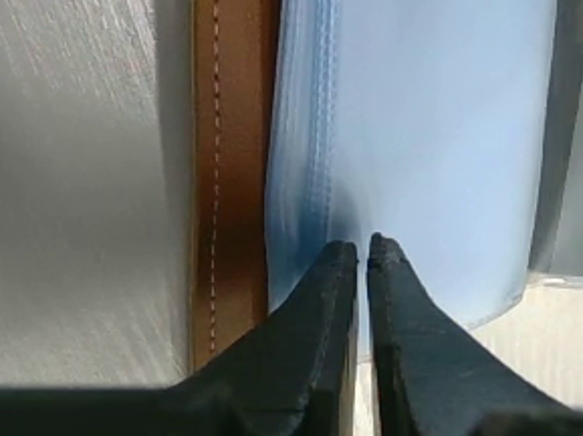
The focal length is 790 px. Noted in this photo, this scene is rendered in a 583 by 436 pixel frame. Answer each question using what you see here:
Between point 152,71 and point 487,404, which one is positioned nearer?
point 487,404

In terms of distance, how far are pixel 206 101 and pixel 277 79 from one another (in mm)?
12

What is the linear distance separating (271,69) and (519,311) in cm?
11.2

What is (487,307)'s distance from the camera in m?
0.177

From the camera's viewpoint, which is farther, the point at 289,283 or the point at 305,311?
the point at 289,283

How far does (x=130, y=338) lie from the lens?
139mm

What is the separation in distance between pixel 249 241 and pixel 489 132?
53 millimetres

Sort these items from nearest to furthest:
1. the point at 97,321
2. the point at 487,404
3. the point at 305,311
the point at 487,404, the point at 305,311, the point at 97,321

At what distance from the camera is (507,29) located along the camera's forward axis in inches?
5.72

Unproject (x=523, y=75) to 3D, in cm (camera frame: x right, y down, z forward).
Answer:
(4.6, -2.8, 15.2)

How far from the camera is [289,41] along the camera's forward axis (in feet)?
0.398

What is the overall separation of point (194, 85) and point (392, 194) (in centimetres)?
4.5

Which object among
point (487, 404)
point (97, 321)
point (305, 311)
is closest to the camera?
point (487, 404)

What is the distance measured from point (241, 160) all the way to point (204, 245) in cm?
1.6

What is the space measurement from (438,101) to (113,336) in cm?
7.0

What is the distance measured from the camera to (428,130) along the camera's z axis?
0.145 meters

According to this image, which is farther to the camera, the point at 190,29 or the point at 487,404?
the point at 190,29

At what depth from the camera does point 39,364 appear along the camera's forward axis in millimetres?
131

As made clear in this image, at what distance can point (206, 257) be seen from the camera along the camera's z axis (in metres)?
0.136

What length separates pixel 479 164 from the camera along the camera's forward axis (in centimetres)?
15.6

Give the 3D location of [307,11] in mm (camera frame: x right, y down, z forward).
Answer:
(3, -32, 120)

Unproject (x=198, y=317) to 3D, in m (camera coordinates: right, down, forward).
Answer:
(-0.016, 0.017, 0.141)

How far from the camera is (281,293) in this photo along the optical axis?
143 millimetres
